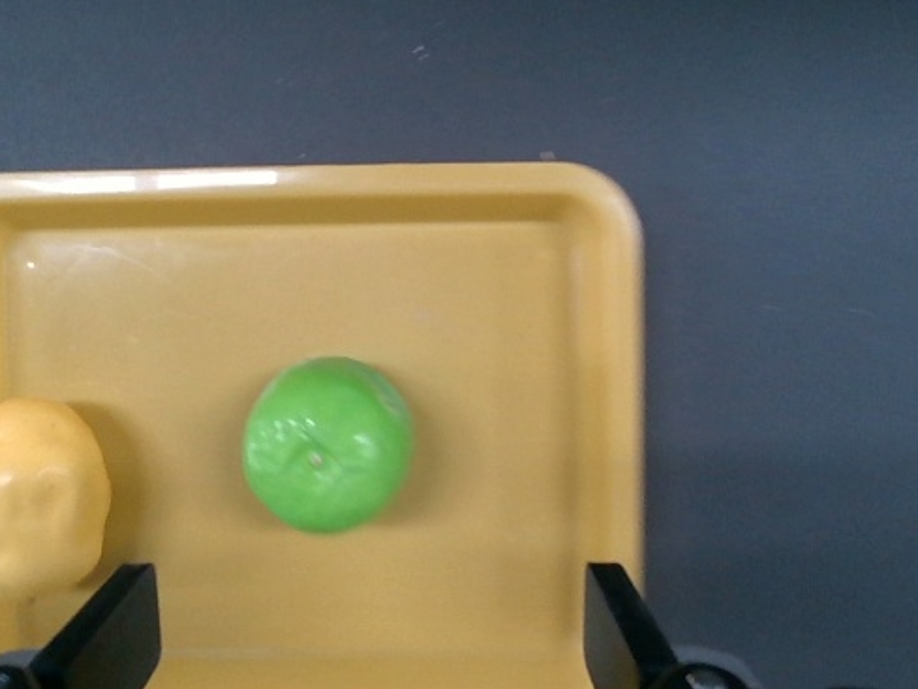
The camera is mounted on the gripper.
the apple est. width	7.2 centimeters
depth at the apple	30.2 centimeters
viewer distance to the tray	35.7 centimeters
